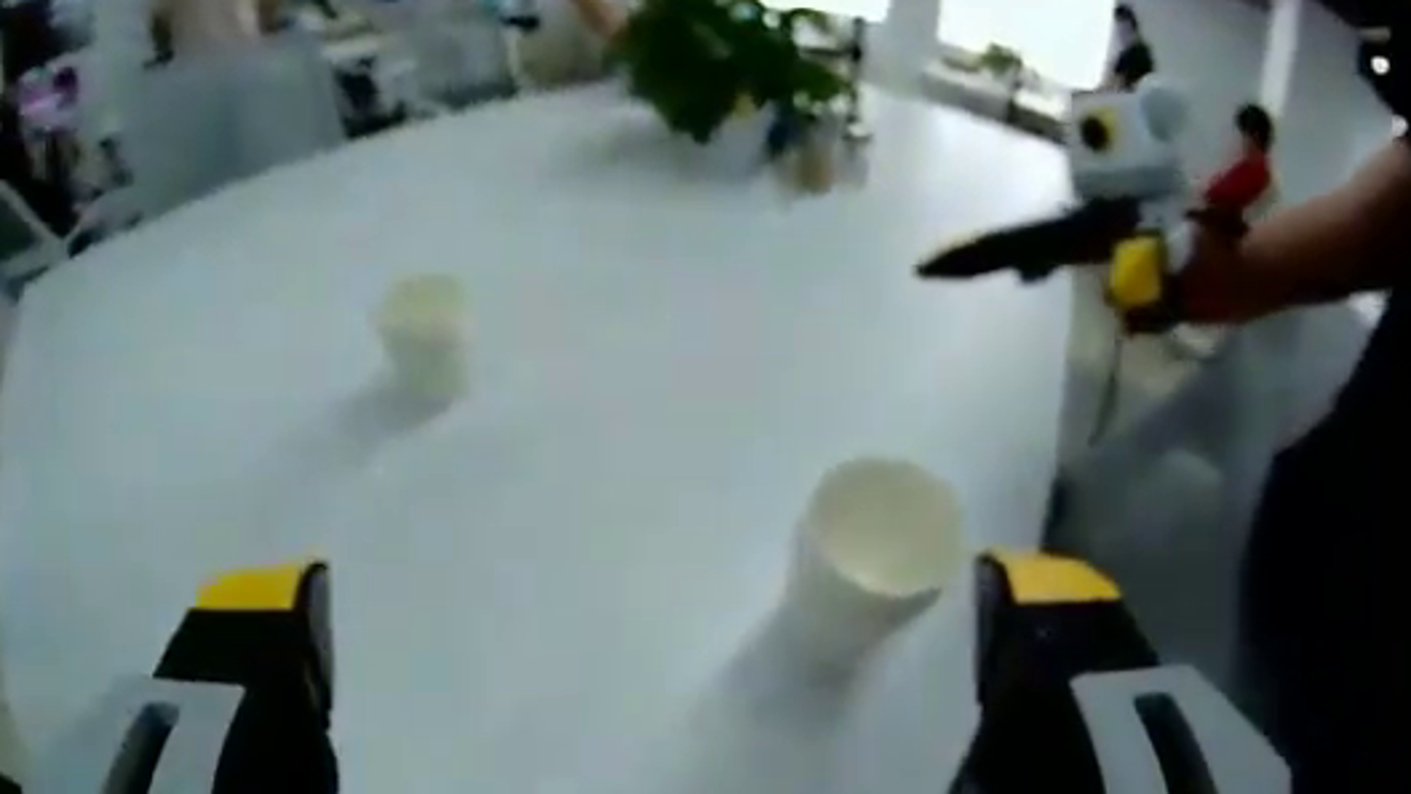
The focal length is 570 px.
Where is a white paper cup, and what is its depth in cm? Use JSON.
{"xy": [423, 332], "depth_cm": 36.7}
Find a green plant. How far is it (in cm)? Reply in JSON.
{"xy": [701, 52], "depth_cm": 71.6}
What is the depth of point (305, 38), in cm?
88.1
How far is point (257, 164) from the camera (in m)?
0.863
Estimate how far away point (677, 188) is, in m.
0.793
